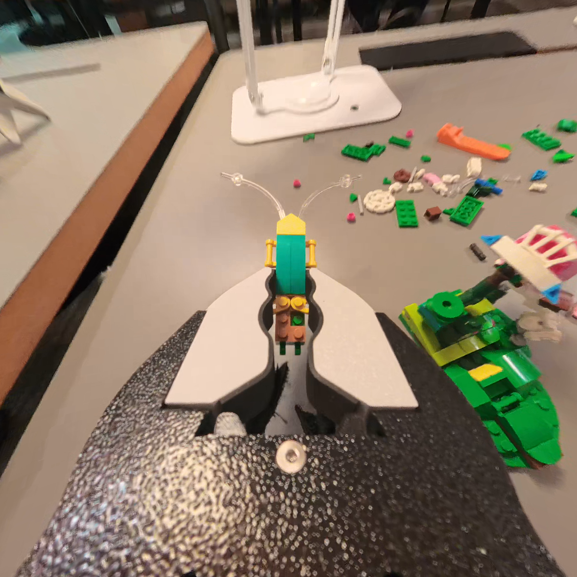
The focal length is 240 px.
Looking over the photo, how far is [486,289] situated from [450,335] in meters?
0.032

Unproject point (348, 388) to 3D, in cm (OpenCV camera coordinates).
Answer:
(1.6, 2.8, 6.7)

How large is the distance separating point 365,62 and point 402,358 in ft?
1.724

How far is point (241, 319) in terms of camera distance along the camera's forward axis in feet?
0.299

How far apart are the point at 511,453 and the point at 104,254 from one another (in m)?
0.346

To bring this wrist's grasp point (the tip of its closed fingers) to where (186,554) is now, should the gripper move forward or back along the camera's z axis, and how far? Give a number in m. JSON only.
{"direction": "back", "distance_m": 0.106}

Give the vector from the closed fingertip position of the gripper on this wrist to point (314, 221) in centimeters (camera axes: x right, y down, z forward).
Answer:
(2.5, -5.6, 9.0)

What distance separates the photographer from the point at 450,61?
38.0 cm

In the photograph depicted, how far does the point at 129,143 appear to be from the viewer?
0.262 meters

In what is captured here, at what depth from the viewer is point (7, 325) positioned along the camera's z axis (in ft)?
0.512

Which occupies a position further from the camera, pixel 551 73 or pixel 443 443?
pixel 551 73

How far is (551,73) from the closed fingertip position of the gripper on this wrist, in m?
0.482

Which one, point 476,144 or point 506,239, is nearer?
point 506,239

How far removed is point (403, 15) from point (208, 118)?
1.474m

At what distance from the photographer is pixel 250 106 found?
360mm

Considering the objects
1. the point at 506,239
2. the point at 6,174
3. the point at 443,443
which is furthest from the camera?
the point at 6,174

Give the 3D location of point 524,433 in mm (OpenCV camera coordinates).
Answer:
(118, 72, 121)

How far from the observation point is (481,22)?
0.440 m

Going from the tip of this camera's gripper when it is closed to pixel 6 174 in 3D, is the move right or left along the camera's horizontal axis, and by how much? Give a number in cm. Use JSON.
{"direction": "left", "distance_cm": 28.7}

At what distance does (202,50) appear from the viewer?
0.429 metres

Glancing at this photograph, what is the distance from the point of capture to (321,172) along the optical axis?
0.888 feet

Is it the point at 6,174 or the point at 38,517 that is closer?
the point at 38,517

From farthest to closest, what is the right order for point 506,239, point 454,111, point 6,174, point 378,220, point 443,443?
point 454,111
point 6,174
point 378,220
point 506,239
point 443,443

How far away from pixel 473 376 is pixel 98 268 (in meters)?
0.316

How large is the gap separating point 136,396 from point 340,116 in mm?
376

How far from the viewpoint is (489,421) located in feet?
0.432

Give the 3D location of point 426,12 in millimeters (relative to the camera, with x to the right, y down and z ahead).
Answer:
(1461, -2911, 2556)
